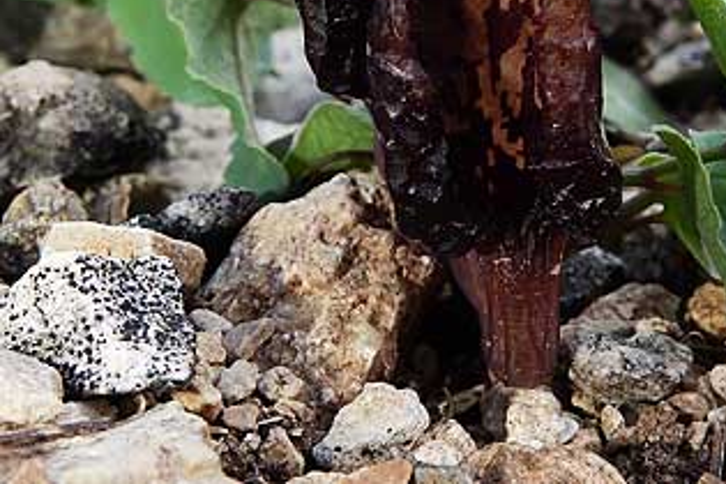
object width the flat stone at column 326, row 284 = 1.3 in
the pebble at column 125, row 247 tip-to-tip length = 1.0 in
